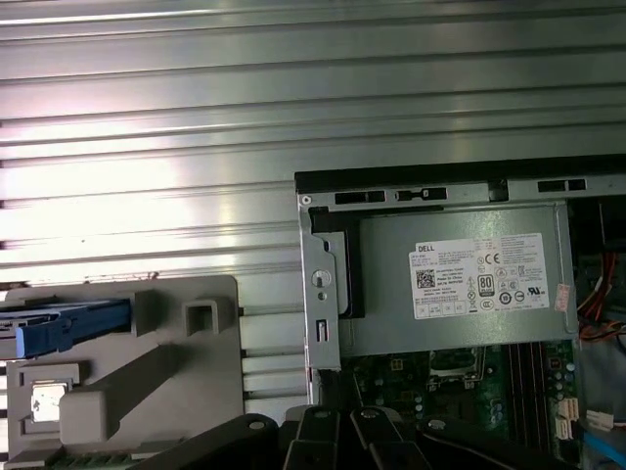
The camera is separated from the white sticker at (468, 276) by 21.7 centimeters.
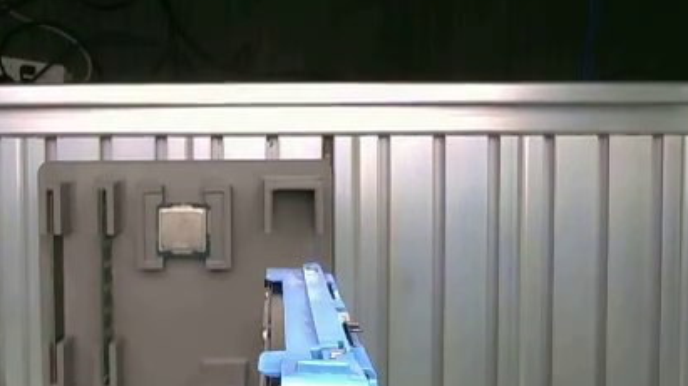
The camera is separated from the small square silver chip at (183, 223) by 45.6 centimeters.
